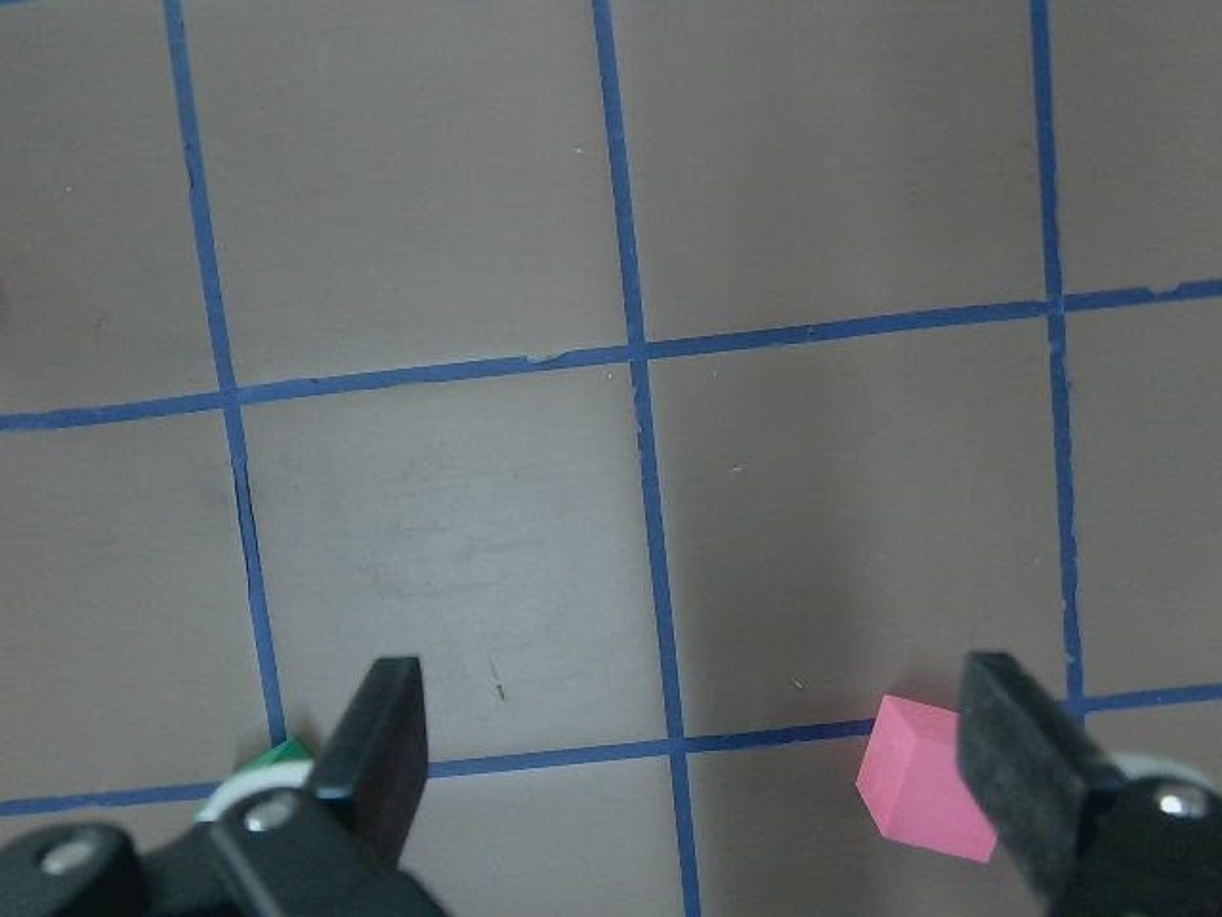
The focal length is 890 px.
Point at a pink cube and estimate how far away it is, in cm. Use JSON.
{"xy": [913, 791], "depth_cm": 47.1}
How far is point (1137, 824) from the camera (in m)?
0.10
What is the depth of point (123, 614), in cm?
53.0
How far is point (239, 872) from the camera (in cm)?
8.9
